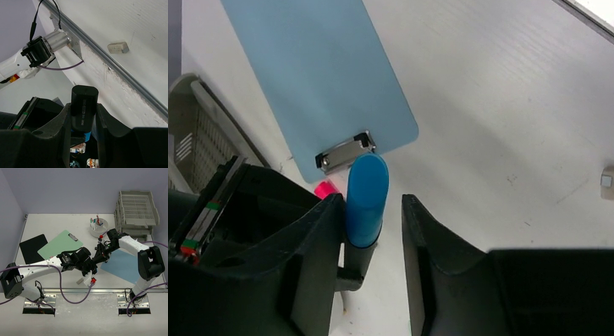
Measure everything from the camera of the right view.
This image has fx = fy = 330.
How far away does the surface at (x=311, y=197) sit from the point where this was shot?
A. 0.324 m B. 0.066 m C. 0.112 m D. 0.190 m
D.
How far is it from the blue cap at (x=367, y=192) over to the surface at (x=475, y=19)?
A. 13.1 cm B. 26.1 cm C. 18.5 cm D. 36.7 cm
C.
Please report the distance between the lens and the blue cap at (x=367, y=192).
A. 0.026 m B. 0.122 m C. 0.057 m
B.
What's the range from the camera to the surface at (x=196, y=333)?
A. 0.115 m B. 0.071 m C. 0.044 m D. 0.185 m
C.
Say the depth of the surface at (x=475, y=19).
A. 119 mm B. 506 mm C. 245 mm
C.
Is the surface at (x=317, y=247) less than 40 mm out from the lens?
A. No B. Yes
A.
